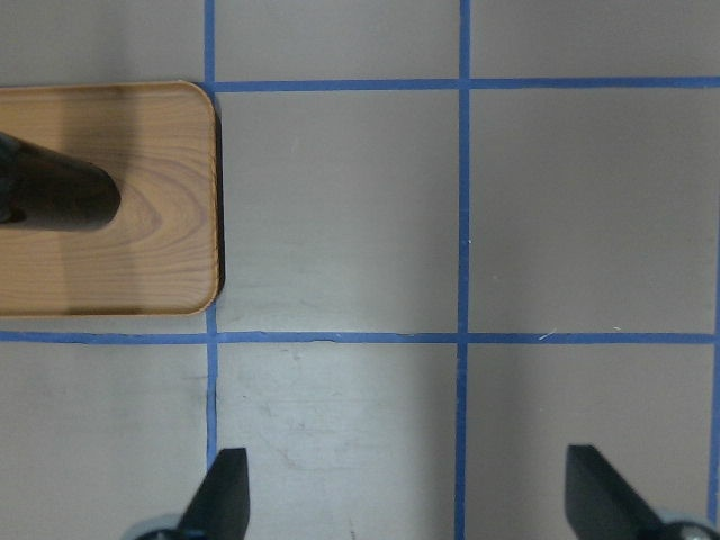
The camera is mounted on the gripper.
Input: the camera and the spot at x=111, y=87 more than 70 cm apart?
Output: no
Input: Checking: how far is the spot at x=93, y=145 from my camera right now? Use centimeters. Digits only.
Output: 49.9
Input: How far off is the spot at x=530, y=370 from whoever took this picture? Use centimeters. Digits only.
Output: 49.5
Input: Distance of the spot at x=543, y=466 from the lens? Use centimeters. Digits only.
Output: 49.8
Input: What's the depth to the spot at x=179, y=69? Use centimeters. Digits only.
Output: 49.5
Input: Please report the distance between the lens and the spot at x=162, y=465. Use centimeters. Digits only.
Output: 51.1
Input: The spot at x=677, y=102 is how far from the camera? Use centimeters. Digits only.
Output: 48.1
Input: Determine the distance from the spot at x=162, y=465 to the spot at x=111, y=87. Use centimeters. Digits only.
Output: 36.9
